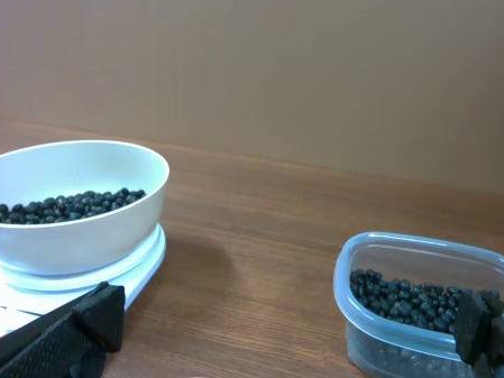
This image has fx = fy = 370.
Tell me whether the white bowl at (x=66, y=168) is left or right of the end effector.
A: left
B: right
A: left

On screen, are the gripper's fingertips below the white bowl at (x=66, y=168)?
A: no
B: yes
B: yes

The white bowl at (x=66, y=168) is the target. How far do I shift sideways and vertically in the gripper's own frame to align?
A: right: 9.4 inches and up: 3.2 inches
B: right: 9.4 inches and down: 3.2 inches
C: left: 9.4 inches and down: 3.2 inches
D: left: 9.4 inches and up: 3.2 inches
C: left: 9.4 inches and down: 3.2 inches

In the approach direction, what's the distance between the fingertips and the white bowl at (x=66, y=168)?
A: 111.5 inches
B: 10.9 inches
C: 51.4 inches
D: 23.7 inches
B: 10.9 inches

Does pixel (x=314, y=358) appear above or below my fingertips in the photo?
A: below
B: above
A: below

